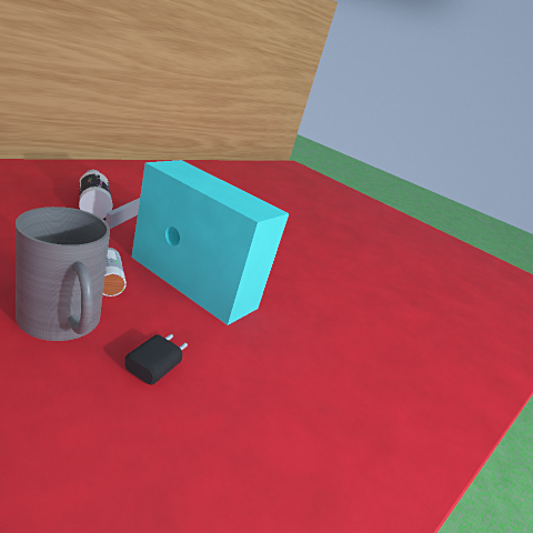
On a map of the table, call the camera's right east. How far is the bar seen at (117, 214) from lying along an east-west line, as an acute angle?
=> 74 degrees.
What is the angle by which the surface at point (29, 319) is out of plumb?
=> 0 degrees.
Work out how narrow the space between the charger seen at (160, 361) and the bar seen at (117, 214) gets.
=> 10.6 inches.
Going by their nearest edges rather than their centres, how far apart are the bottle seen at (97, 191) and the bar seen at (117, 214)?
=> 0.2 inches.
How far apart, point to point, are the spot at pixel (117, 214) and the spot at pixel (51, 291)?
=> 11.2 inches.
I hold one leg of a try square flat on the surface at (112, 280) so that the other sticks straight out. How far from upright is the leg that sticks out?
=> 89 degrees.
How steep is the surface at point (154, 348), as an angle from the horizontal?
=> 0 degrees.
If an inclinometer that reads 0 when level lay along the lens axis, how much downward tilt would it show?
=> 26 degrees.
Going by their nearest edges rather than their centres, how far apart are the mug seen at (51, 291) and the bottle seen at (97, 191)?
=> 8.1 inches.
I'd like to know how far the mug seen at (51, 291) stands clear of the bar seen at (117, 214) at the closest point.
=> 7.3 inches.
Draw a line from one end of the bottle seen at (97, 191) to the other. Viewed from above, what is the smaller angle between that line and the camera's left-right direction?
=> 68 degrees.
